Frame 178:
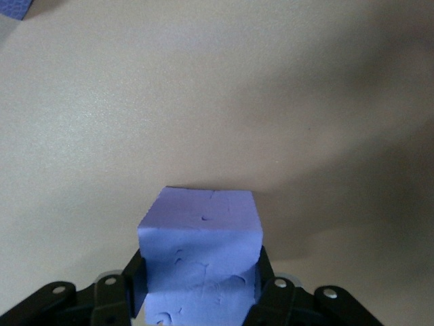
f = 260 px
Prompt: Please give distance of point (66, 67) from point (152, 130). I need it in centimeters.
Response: Roughly 6.8 cm in a straight line.

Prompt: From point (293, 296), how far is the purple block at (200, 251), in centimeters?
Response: 4.9 cm or so.

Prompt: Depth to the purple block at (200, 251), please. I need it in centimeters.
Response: Its depth is about 13.3 cm.

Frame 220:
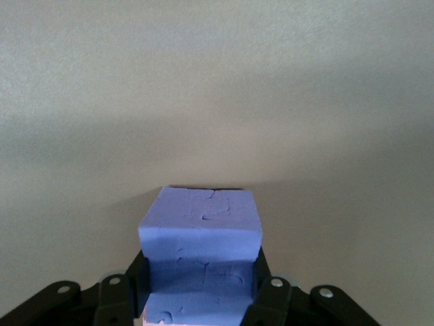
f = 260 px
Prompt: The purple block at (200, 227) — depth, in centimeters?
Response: It's roughly 12.7 cm from the lens.

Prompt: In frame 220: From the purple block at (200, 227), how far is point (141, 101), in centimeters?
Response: Best guess: 9.2 cm.

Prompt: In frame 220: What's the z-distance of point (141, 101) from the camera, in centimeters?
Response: Point (141, 101) sits about 16.8 cm away.

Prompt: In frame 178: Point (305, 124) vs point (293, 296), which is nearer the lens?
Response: It's point (293, 296).

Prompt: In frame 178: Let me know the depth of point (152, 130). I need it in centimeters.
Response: The depth is 17.5 cm.

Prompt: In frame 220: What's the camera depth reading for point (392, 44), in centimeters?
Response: 16.9 cm from the camera.

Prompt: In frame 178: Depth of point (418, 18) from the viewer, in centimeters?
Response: 14.9 cm.

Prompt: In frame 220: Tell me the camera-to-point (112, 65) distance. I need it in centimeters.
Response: Looks like 16.0 cm.

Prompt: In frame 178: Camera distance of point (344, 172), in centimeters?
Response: Point (344, 172) sits about 17.3 cm away.

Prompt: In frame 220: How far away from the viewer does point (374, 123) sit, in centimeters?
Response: It's 18.4 cm away.

